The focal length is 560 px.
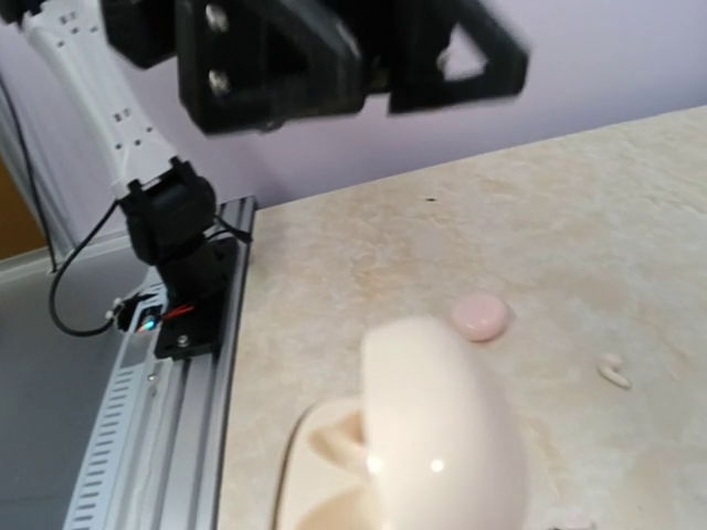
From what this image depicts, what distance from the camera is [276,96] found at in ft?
0.61

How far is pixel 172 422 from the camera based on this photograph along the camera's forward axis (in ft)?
1.52

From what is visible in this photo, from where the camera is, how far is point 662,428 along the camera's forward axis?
34.5 centimetres

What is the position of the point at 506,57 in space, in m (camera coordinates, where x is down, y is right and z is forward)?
(-0.066, 0.051, 0.171)

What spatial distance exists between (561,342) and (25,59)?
70.8 cm

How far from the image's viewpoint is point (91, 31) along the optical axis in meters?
0.46

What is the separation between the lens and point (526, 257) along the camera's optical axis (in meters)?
0.53

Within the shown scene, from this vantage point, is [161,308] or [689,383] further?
[161,308]

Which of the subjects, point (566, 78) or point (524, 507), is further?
point (566, 78)

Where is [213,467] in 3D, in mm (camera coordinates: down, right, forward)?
(155, -103, 413)

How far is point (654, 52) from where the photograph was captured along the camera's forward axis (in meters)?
0.71

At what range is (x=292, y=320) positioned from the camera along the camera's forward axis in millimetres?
540

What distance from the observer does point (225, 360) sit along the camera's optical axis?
0.51 m

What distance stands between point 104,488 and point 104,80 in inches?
13.87

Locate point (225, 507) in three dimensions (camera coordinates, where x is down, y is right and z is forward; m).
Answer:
(0.174, -0.088, 0.382)

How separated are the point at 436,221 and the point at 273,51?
46.0cm

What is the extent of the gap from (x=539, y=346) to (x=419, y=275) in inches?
5.96

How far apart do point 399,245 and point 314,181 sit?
23.8cm

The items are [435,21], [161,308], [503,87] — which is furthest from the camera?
[161,308]

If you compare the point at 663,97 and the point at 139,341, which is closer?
the point at 139,341

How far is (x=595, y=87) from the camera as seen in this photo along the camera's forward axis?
0.74m

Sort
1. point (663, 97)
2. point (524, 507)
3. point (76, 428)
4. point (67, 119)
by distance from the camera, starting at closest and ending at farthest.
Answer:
1. point (524, 507)
2. point (76, 428)
3. point (67, 119)
4. point (663, 97)

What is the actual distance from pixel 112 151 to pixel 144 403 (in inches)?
9.03
